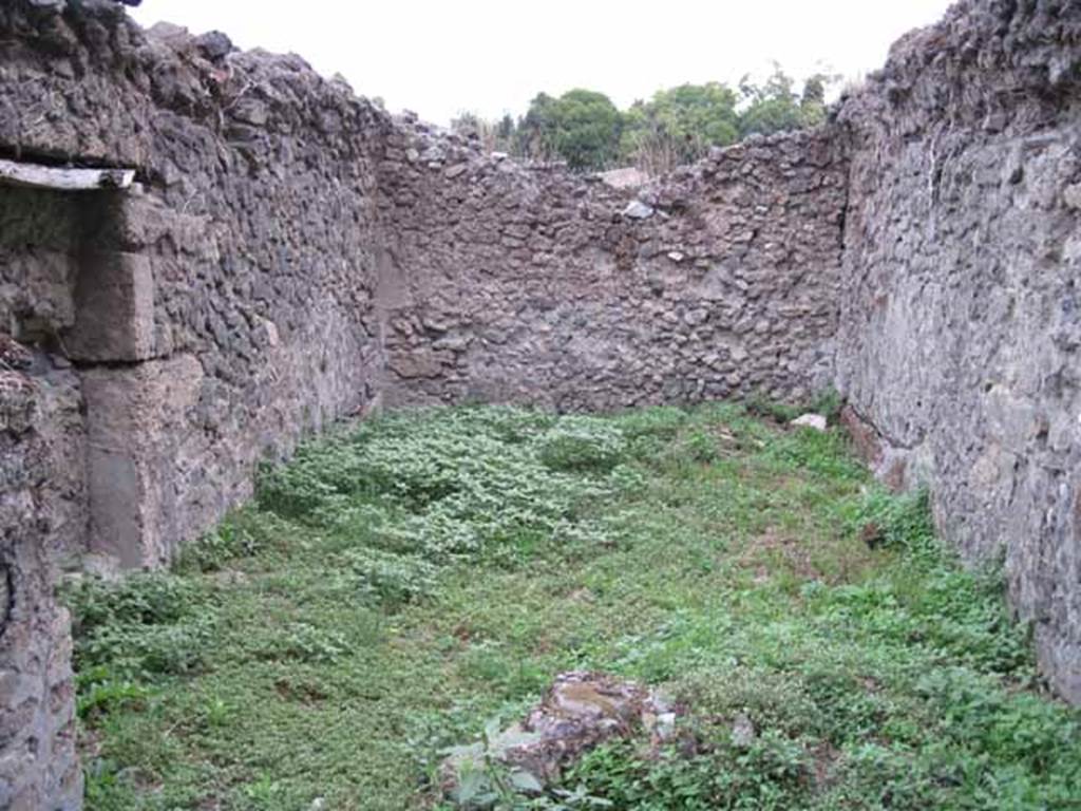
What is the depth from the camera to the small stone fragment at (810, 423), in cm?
880.5
